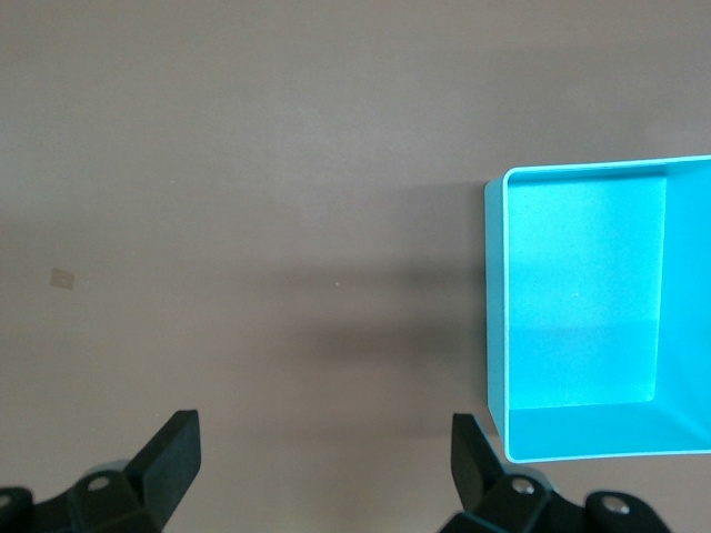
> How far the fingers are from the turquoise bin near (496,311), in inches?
The gap is 14.6 in.
